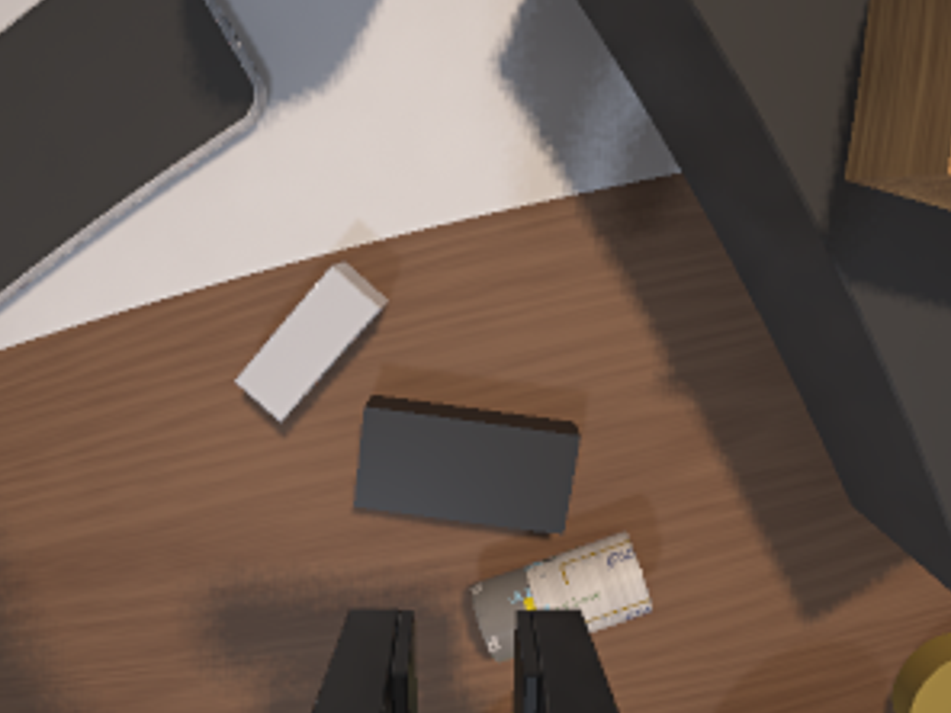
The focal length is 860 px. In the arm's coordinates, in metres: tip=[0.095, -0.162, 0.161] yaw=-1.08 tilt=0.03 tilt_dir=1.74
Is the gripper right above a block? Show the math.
Block: at (467, 464)
Where the gripper would land: (474, 465)
Error right in the image ≈ -0.002 m
Error up in the image ≈ 0.001 m
Image right, in the arm's axes = (cos(yaw), sin(yaw)) = (cos(-1.08), sin(-1.08)) = (0.471, -0.882)
Image up, in the arm's axes = (-sin(yaw), cos(yaw)) = (0.882, 0.471)
Move = error right × image right + error up × image up = -0.002 × (0.471, -0.882) + 0.001 × (0.882, 0.471) = (0.000, 0.002) m
Target = tip + move = (0.095, -0.162) + (0.000, 0.002) = (0.095, -0.160) m
Length of the move = √(0.000² + 0.002²) = 0.002 m
Lined up (within 0.02 m)? 0.002 < 0.02, so yes
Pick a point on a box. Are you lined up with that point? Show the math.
Box: at (753, 97)
Where the gripper would land: (474, 465)
Error right in the image ≈ 0.054 m
Error up in the image ≈ 0.096 m
Image right, in the arm's axes = (cos(yaw), sin(yaw)) = (cos(-1.08), sin(-1.08)) = (0.471, -0.882)
Image up, in the arm's axes = (-sin(yaw), cos(yaw)) = (0.882, 0.471)
Move = error right × image right + error up × image up = 0.054 × (0.471, -0.882) + 0.096 × (0.882, 0.471) = (0.110, -0.002) m
Target = tip + move = (0.095, -0.162) + (0.110, -0.002) = (0.205, -0.164) m
Length of the move = √(0.110² + (-0.002)²) = 0.110 m
Lined up (within 0.02 m)? 0.110 ≥ 0.02, so no
